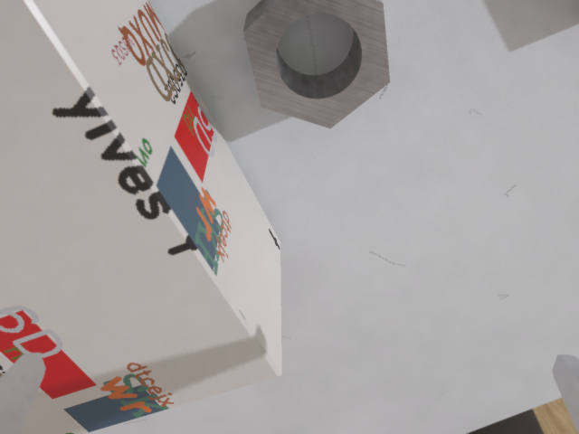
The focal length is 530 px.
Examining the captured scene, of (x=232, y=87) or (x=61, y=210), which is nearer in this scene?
(x=61, y=210)

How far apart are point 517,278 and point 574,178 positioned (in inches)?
1.63

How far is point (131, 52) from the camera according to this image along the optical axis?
0.360 ft

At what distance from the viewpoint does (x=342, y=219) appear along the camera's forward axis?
0.561ft

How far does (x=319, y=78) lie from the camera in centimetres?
14.1

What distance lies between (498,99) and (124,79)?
103mm

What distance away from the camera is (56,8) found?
8.6 cm

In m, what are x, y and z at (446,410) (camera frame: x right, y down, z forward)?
(0.068, 0.085, 0.230)

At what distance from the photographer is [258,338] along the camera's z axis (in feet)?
0.403

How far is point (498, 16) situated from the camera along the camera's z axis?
136mm

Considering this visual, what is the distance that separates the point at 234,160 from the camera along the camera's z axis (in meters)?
0.156

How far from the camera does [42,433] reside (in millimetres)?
140

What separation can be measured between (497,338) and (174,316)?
0.459 feet

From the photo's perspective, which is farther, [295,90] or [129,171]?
[295,90]

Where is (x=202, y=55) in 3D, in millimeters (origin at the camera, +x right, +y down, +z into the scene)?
(-23, -43, 140)

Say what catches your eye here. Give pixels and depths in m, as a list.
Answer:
- box (123,223): 0.102 m
- nut (324,89): 0.135 m

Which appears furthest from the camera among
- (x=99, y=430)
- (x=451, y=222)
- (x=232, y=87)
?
(x=99, y=430)

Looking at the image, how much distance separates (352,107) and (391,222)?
53 millimetres
